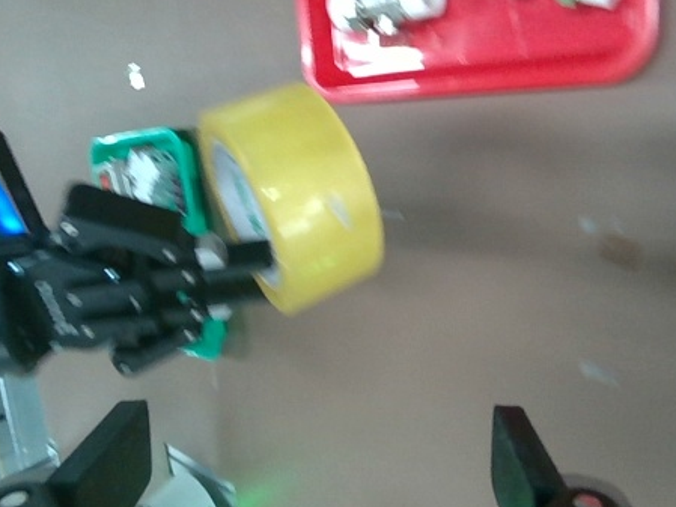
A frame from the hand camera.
direction to move the tape to reach the red tray seen at (497,41), left or right: right
Considering only the image's vertical axis, the way the tape lies from the red tray seen at (497,41) is down.
depth from camera, the red tray seen at (497,41) vs the tape: farther
